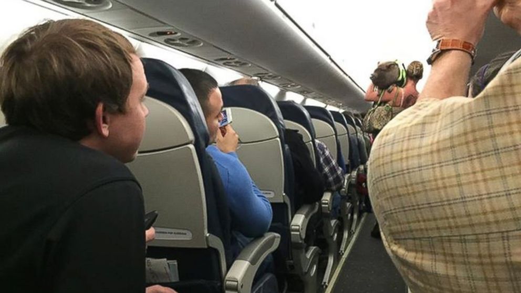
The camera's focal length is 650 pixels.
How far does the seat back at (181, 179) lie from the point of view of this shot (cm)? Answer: 190.3 cm
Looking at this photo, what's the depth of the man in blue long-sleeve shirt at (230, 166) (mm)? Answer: 2271 mm
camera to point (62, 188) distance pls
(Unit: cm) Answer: 130.8 cm
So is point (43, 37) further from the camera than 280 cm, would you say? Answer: no
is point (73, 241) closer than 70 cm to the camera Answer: no
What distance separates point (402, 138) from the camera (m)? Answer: 1.321 m
